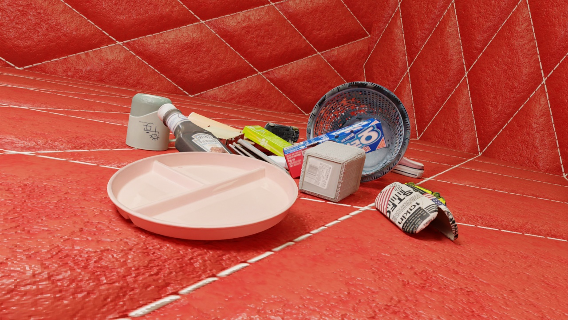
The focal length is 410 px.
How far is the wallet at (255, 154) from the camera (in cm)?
69.1
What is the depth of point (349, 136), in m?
0.812
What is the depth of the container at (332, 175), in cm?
74.5
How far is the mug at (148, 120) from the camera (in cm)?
85.1
